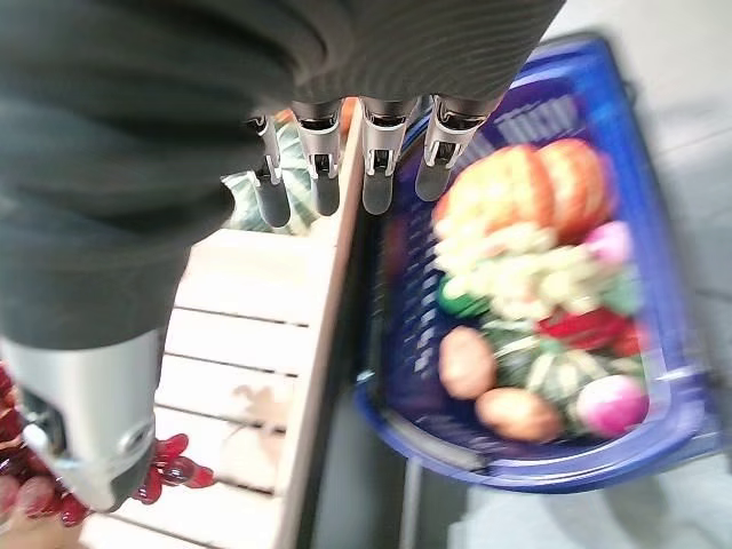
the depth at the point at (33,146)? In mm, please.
39 millimetres
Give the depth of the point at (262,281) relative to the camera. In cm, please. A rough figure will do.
55 centimetres
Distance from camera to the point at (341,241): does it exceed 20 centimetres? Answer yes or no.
yes
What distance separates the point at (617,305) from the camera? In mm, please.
358 millimetres
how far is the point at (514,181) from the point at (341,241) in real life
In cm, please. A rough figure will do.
21 centimetres
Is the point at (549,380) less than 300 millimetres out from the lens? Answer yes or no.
no
